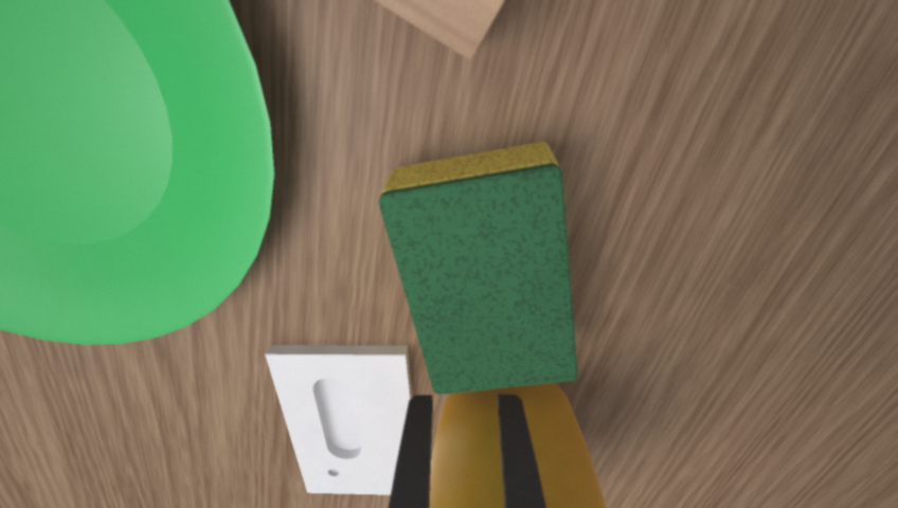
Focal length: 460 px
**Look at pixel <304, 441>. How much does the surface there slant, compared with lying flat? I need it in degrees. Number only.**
0

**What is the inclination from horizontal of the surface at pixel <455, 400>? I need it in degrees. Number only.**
82

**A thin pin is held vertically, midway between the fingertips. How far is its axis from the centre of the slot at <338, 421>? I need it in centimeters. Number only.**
15.8

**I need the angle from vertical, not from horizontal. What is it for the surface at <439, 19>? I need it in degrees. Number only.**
90

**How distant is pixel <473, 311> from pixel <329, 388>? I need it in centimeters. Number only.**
12.8

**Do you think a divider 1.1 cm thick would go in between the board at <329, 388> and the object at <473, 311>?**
Yes.

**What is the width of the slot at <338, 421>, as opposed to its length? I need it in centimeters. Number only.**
2.3

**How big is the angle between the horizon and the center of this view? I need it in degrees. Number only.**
60

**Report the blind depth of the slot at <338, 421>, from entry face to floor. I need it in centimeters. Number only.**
0.7

